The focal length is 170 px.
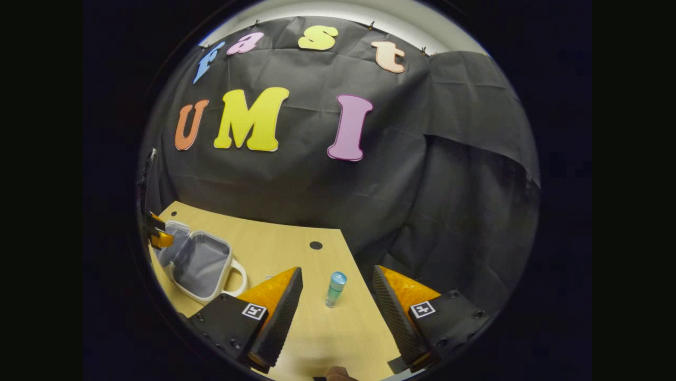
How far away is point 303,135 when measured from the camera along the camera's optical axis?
0.728 metres

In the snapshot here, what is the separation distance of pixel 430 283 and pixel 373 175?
0.780 metres

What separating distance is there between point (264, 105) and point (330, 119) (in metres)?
0.309

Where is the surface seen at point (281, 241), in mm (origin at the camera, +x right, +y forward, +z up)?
(-242, 687, -241)

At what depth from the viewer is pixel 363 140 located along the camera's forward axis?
0.800 meters

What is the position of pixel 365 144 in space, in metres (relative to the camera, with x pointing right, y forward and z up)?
(0.131, 0.809, 0.256)

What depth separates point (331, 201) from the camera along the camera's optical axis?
0.856 metres

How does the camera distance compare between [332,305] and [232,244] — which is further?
[232,244]

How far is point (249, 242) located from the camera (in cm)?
62.0

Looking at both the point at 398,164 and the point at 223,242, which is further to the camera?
the point at 398,164

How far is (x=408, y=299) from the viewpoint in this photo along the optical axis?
0.268 feet

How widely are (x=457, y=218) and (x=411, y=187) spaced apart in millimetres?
341

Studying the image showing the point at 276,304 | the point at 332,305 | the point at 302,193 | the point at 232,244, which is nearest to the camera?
the point at 276,304

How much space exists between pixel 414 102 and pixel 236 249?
1204 mm

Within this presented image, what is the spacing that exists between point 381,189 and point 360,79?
0.664m

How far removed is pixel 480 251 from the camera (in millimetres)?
568

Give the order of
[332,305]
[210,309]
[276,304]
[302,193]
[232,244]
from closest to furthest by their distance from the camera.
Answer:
[210,309] < [276,304] < [332,305] < [232,244] < [302,193]

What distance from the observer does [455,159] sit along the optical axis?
0.756 meters

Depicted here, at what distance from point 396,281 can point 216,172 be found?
836 mm

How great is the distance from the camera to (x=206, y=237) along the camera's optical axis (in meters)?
0.442

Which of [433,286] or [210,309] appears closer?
[210,309]

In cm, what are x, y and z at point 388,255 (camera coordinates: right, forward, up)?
(35.1, 108.0, -49.5)

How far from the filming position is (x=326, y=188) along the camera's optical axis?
0.829 meters
